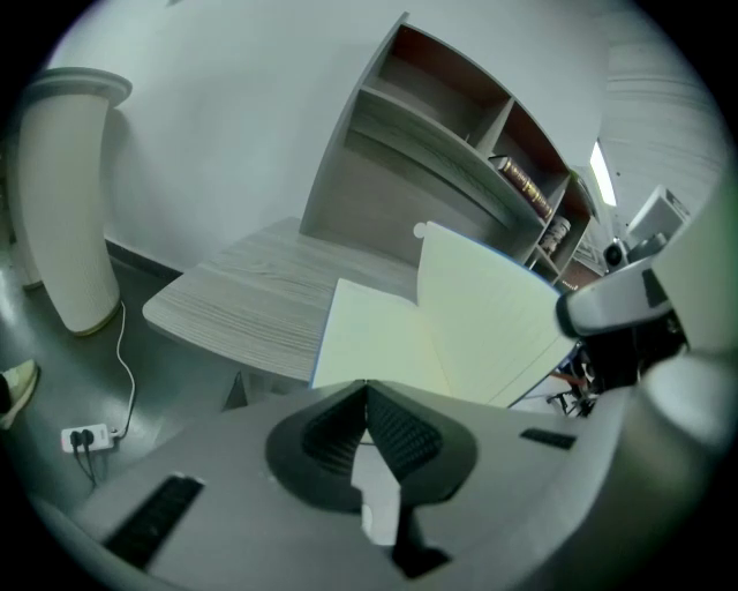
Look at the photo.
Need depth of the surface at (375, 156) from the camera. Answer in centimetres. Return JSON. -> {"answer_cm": 38.4}
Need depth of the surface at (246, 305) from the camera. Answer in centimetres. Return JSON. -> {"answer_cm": 15.0}
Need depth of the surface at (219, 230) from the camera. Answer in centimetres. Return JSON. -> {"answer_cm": 43.7}
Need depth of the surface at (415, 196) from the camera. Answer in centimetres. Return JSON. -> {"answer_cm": 45.1}
